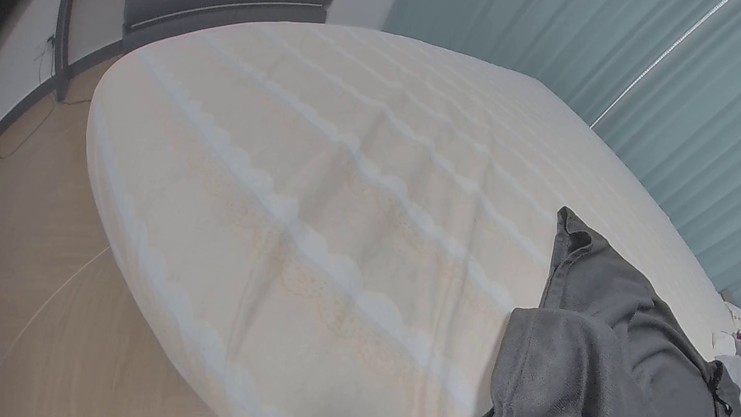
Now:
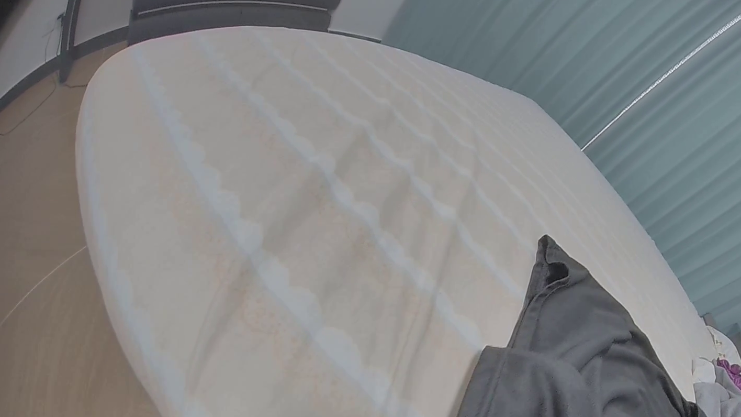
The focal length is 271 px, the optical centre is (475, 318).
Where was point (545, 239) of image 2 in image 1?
[564, 210]
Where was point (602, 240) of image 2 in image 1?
[618, 214]
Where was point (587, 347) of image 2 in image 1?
[613, 310]
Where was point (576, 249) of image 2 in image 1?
[594, 221]
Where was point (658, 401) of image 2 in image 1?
[681, 368]
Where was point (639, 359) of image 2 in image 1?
[662, 326]
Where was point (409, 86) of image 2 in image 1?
[419, 69]
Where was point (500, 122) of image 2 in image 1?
[509, 101]
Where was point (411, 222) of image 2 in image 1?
[438, 194]
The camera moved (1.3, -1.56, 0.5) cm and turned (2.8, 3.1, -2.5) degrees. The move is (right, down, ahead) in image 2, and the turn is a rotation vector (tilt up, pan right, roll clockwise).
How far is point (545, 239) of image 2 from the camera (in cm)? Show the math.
In image 1: (564, 210)
Lens distortion: small
With the camera's turn undone = (564, 210) rotated by (-2.8, -3.1, 2.5) degrees = (551, 230)
Shift in y = 230 − 239 = -9 px, too small to triangulate
Depth ≈ 31.5 cm
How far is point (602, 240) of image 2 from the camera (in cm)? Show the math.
In image 1: (618, 214)
Lens distortion: too large to triangulate
Depth ≈ 50.3 cm
